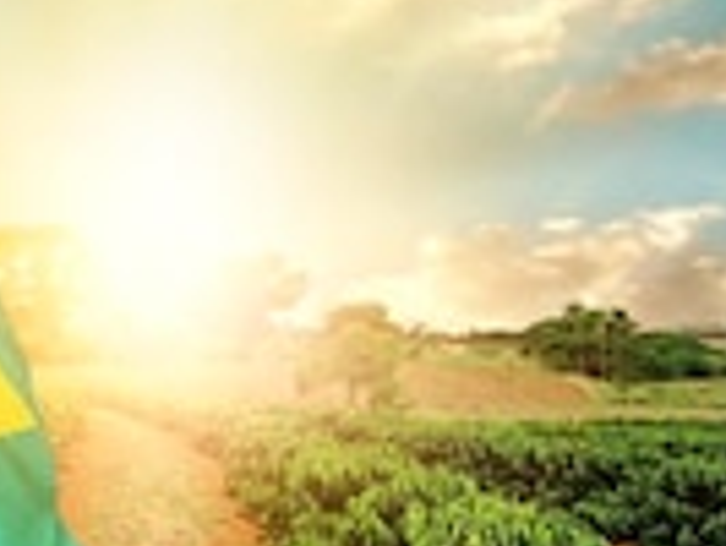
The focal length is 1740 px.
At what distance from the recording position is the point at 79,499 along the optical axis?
943 inches

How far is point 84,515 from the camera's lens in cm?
2204

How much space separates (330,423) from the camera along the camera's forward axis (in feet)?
136

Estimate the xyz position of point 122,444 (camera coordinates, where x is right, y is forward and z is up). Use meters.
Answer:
(-5.18, 36.69, -3.65)

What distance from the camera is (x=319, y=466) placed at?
719 inches

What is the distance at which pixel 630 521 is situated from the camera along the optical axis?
23772 mm

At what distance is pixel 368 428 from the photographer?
1494 inches

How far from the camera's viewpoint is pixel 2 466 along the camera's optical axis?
2.39 meters

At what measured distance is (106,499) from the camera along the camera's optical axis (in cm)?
2429

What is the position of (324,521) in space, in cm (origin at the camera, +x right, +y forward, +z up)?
(-41, 1656, -233)

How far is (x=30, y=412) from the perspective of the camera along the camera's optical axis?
247 cm
